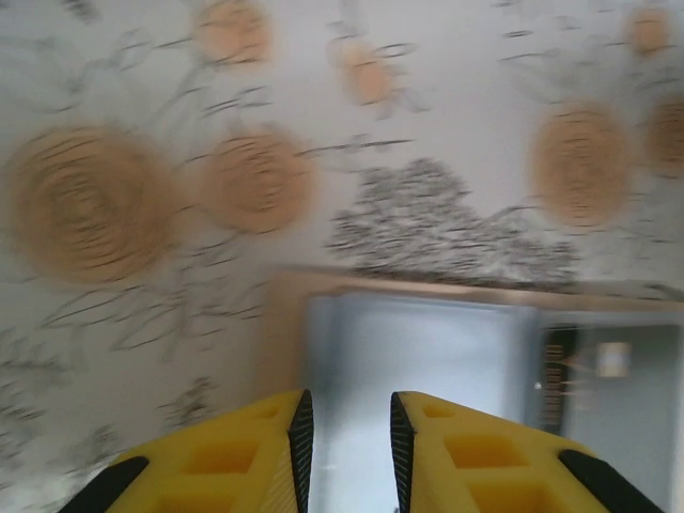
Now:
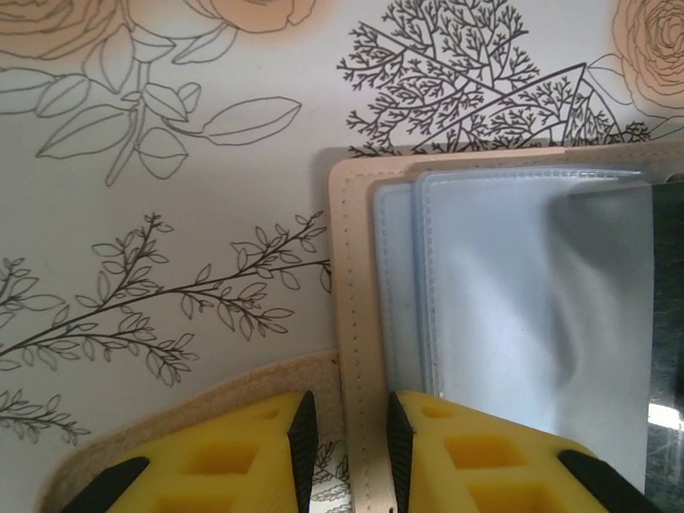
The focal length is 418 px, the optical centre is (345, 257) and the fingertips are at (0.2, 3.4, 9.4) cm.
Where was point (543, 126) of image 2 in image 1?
[486, 259]
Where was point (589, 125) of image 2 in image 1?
[521, 251]
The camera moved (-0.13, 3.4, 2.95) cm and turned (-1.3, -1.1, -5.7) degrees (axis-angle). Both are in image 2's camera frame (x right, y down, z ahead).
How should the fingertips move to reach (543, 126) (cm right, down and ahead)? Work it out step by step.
Same point in image 1: (486, 259)
Lens distortion: small
Corrected for the turn = (486, 259) rotated by (1.3, 1.1, 5.7) degrees = (495, 264)
Disparity in y = 264 − 126 = 138 px
Pixels from centre = 264 − 257 = 7 px
Depth = (focal length × move down − pixels from centre × move ahead) ÷ disparity = (418 × 3.4 − 7 × 2.95) ÷ 138 = (1421.2 − 20.65) ÷ 138 = 1400.55 ÷ 138 = 10.1 cm
Right of the camera = (x − centre x) × depth ÷ focal length = (543 − 345) × 10.1 ÷ 418 = 4.8 cm
Down from the camera = (y − centre y) × depth ÷ focal length = (126 − 257) × 10.1 ÷ 418 = -3.2 cm
Offset = (right, down, depth) − fingertips = (4.8, -3.2, 10.1) − (0.2, 3.4, 9.4) = (4.6, -6.6, 0.7) cm
Would closing now pinch that exact spot? no
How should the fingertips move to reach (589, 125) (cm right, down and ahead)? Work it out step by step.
Same point in image 1: (521, 251)
Lens distortion: small
Corrected for the turn = (521, 251) rotated by (1.3, 1.1, 5.7) degrees = (531, 259)
Disparity in y = 259 − 125 = 134 px
Pixels from centre = 259 − 257 = 2 px
Depth = (focal length × move down − pixels from centre × move ahead) ÷ disparity = (418 × 3.4 − 2 × 2.95) ÷ 134 = (1421.2 − 5.9) ÷ 134 = 1415.3 ÷ 134 = 10.6 cm
Right of the camera = (x − centre x) × depth ÷ focal length = (589 − 345) × 10.6 ÷ 418 = 6.2 cm
Down from the camera = (y − centre y) × depth ÷ focal length = (125 − 257) × 10.6 ÷ 418 = -3.3 cm
Offset = (right, down, depth) − fingertips = (6.2, -3.3, 10.6) − (0.2, 3.4, 9.4) = (6.0, -6.7, 1.2) cm
Would closing now pinch that exact spot? no
